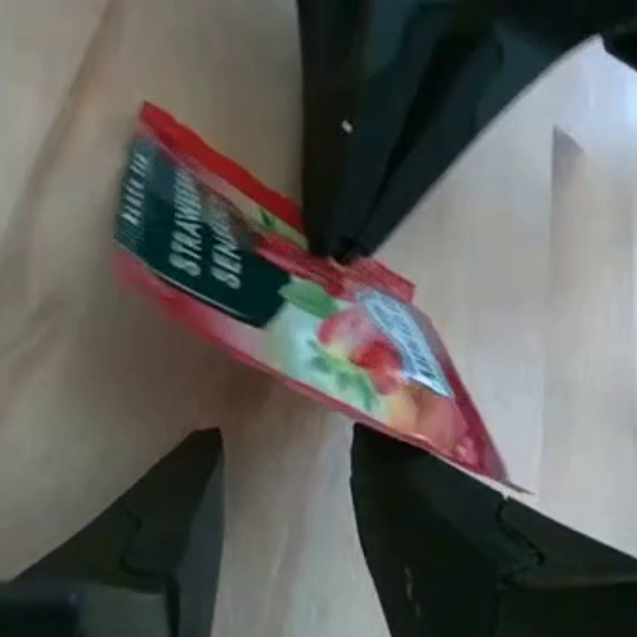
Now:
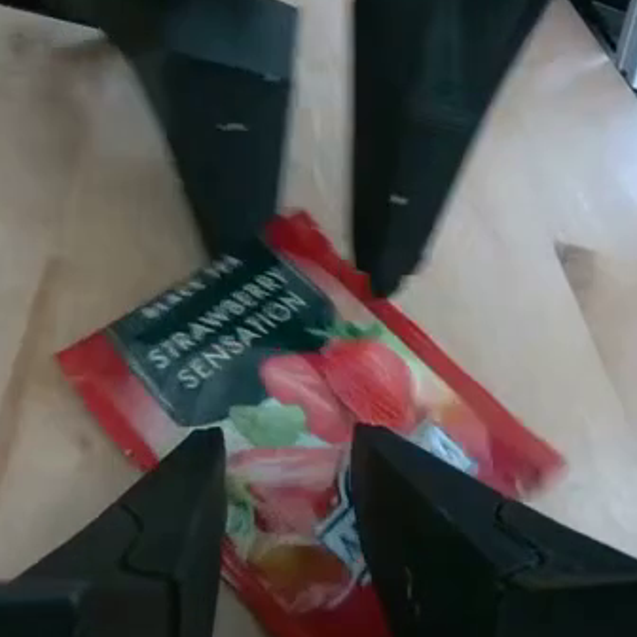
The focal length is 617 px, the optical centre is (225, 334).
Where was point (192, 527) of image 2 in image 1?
on the gripper
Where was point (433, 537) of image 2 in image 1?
on the gripper
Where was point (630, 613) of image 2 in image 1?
on the gripper
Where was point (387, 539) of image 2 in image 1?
on the gripper
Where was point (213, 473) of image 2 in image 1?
on the gripper
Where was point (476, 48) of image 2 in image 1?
moved
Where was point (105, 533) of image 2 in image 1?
on the gripper
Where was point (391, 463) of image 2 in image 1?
on the gripper
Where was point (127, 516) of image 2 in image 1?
on the gripper
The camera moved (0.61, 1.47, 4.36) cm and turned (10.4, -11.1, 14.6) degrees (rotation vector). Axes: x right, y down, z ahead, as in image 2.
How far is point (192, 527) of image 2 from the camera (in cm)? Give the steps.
In image 1: it moves with the camera, so can't triangulate
Depth ≈ 7.0 cm
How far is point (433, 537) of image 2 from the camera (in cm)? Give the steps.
In image 1: it moves with the camera, so can't triangulate
Depth ≈ 7.2 cm
